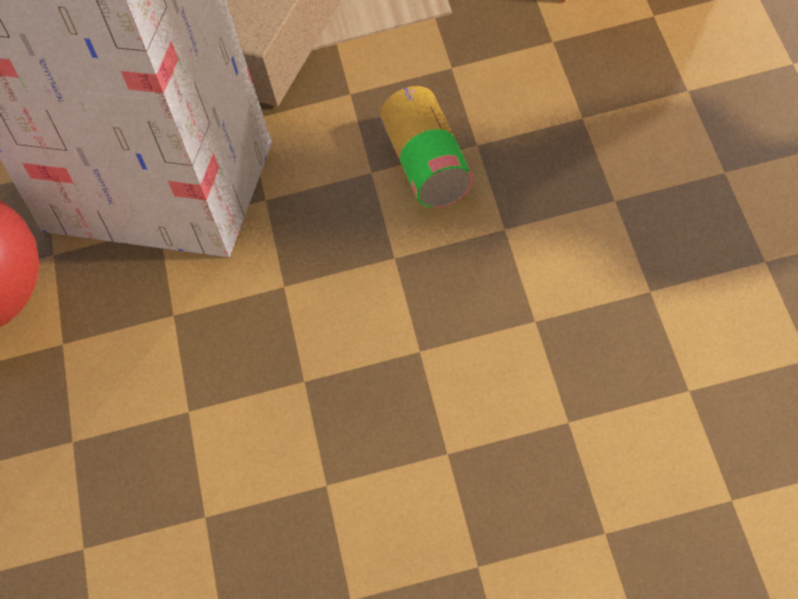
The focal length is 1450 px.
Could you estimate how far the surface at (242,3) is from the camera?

~67.1 centimetres.

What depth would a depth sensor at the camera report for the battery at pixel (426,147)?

~62.2 centimetres.

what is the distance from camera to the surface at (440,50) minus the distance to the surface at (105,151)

~9.8 centimetres.

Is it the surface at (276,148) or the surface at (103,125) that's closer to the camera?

The surface at (103,125).

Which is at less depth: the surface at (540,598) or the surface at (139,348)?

The surface at (540,598).

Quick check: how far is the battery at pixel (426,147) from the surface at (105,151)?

~13.5 centimetres.

